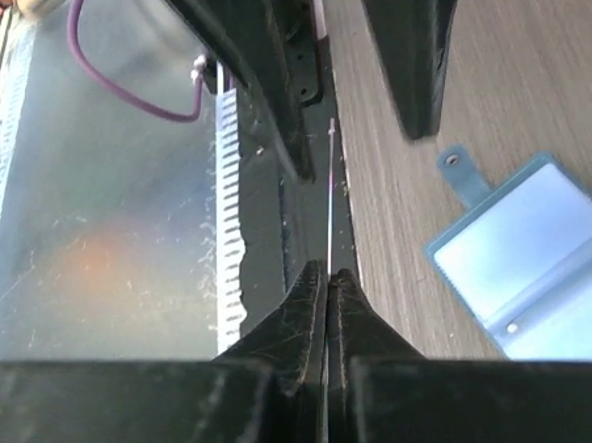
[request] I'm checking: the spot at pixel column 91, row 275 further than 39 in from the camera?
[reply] no
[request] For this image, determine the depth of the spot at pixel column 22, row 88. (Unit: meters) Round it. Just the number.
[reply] 0.75
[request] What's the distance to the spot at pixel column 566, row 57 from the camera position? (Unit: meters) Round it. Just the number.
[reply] 0.34
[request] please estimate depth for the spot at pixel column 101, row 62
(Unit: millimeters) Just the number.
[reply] 661
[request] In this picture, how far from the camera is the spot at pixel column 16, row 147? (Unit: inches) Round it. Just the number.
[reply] 27
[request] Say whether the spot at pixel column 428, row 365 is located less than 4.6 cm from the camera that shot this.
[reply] yes
